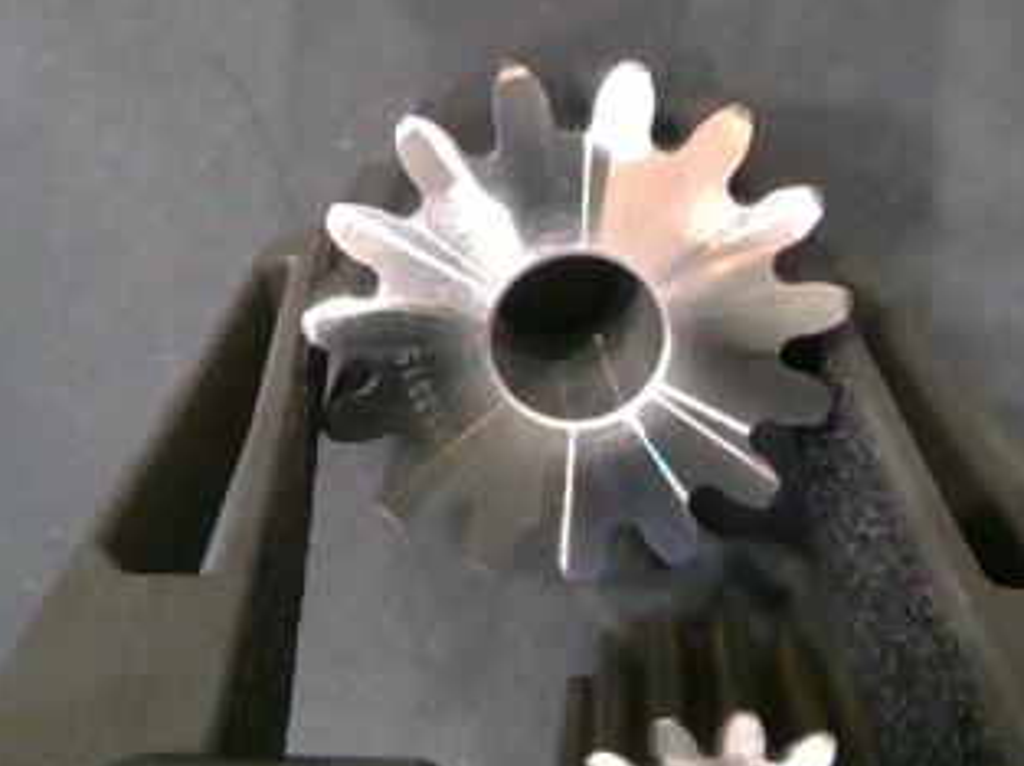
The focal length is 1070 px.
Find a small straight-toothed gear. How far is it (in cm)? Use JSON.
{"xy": [551, 394], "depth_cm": 10.9}
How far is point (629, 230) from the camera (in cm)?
10.0
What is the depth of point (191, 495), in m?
0.087
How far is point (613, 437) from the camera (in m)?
0.104
